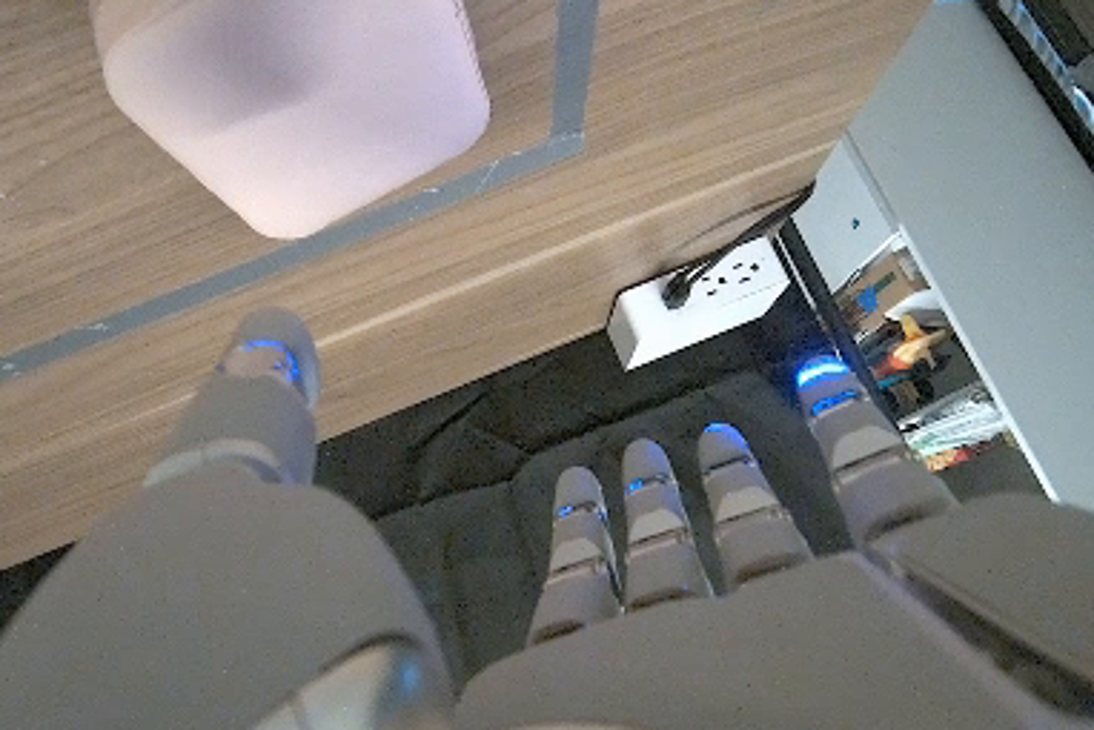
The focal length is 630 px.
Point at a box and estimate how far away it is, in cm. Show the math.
Location: (299, 50)
Endpoints: (107, 83), (460, 7)
Size in the image = √((460 - 107)² + (83 - 7)²) = 361 px
Real size ≈ 9.7 cm
Distance = focal length × real size / size in the image = 630 × 9.7 / 361 = 16.9 cm
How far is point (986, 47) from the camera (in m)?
1.471
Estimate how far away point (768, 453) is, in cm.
65.5
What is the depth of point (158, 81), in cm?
16.8
